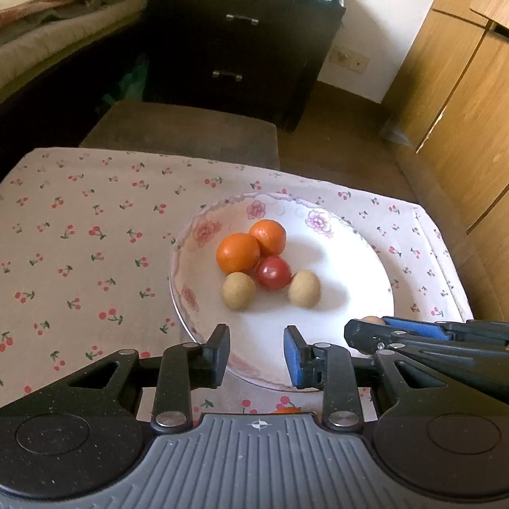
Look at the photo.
- Which way should the camera pan to push the cherry-print cloth @ [58, 271] out of the frame as quickly as possible: left or right?
- Right
- To get the cherry-print cloth @ [58, 271] out of the picture by the longest sideways route, do I slide it left or right?
- Right
